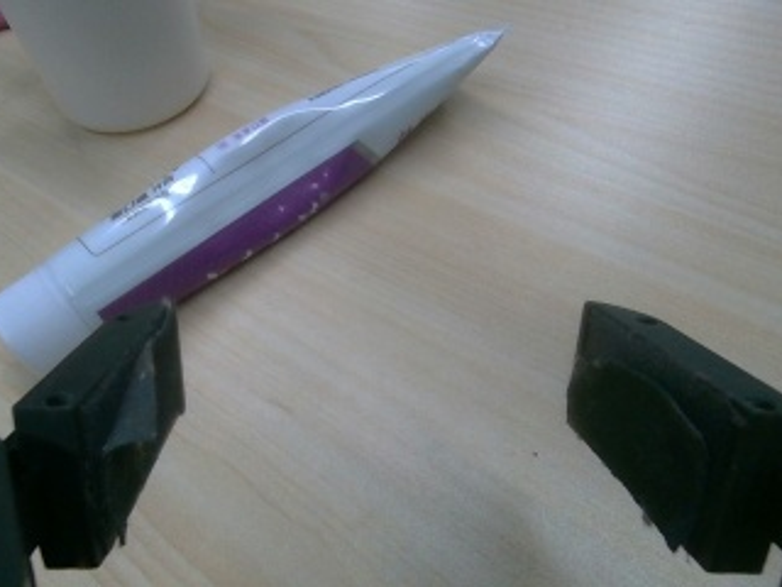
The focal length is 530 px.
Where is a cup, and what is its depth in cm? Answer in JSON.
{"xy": [113, 50], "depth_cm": 19.7}
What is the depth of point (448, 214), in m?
0.183
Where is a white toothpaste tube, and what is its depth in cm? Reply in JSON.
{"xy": [272, 174], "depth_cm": 17.0}
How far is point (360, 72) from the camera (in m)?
0.239
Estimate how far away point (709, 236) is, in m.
0.168
